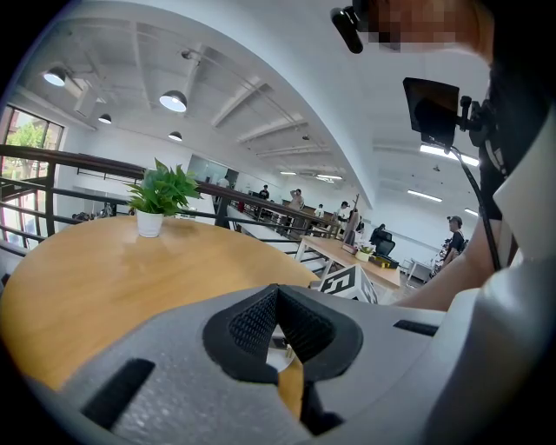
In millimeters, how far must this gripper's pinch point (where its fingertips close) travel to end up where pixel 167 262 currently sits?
388

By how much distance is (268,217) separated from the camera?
542.5cm

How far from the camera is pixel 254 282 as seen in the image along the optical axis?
38.4 cm

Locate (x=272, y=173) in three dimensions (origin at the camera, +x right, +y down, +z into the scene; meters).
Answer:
(-0.264, -2.294, 6.123)

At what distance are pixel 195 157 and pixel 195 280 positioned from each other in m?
6.973

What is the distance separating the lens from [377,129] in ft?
8.032

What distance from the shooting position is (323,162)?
5.243 meters

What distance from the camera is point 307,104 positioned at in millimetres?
1157

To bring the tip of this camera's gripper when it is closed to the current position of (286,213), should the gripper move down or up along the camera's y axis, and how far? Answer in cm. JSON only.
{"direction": "up", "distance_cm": 14.2}

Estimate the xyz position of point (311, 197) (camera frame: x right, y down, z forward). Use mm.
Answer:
(1575, -1083, 5990)

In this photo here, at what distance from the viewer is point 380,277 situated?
2.523 feet

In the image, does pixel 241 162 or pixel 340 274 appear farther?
pixel 241 162

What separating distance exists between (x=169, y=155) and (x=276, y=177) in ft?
16.122

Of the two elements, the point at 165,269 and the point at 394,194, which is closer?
the point at 165,269

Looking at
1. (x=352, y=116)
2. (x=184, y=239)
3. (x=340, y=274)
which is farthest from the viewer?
(x=352, y=116)

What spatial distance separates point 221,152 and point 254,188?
2444mm

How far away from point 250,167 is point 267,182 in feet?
4.543

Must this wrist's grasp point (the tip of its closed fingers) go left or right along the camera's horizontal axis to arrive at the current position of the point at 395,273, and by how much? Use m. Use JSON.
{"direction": "right", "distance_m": 1.100}

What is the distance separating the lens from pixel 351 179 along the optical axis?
295.5cm

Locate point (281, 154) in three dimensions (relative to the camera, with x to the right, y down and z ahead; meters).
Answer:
(0.151, -3.130, 5.774)

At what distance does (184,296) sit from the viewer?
0.232m

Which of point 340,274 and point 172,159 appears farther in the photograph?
point 172,159

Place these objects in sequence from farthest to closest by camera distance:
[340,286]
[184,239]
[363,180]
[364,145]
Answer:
[363,180] → [364,145] → [184,239] → [340,286]

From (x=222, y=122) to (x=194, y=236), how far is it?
6200mm

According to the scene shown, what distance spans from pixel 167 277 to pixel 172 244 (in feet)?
0.629

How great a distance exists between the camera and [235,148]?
6.039 metres

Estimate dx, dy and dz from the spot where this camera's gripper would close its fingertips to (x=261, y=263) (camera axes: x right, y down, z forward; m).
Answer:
(-0.077, 0.124, 0.412)
